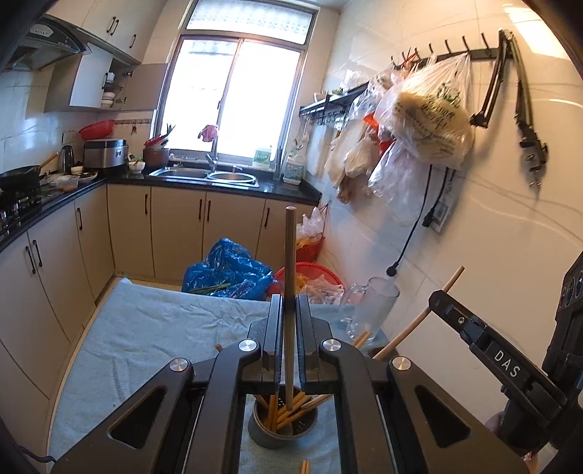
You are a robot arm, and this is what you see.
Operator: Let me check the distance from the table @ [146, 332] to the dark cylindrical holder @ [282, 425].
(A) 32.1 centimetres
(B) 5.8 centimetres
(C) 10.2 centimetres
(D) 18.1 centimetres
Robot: (A) 32.1 centimetres
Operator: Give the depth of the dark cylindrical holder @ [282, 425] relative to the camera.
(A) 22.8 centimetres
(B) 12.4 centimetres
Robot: (A) 22.8 centimetres
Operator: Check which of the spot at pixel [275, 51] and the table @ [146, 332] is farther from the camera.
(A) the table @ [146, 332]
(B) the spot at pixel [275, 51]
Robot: (B) the spot at pixel [275, 51]
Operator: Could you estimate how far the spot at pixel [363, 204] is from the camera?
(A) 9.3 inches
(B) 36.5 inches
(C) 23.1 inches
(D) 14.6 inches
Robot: (B) 36.5 inches
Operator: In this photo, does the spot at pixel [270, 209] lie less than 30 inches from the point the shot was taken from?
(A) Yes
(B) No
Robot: (B) No
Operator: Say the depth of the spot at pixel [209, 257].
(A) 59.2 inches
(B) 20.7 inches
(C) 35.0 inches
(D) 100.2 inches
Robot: (C) 35.0 inches
